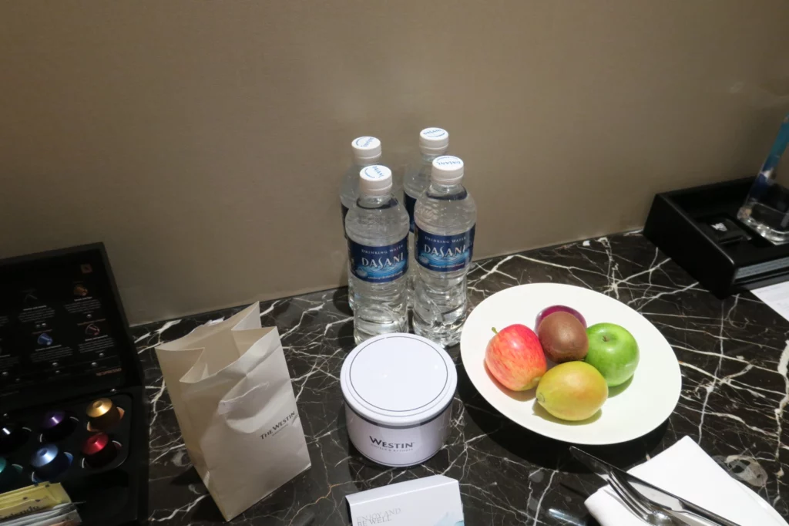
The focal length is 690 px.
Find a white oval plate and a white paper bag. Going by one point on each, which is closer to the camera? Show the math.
White oval plate: at (621, 402), depth: about 78.8 cm
White paper bag: at (235, 409), depth: about 63.7 cm
Depths: 63.7 < 78.8
Closer: white paper bag
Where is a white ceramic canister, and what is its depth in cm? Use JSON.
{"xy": [398, 397], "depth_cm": 71.3}
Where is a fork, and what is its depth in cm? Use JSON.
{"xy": [641, 504], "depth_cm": 68.1}
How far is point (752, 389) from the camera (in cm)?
84.2
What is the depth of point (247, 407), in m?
0.645
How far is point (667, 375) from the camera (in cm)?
80.9
